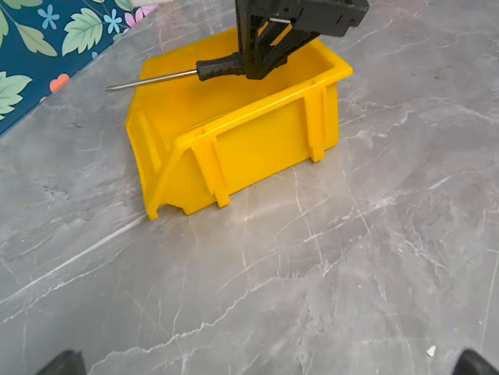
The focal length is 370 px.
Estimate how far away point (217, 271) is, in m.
0.278
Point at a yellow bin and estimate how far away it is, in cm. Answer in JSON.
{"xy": [215, 135], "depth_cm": 27.1}
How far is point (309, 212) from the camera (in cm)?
30.0
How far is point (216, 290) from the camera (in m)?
0.268
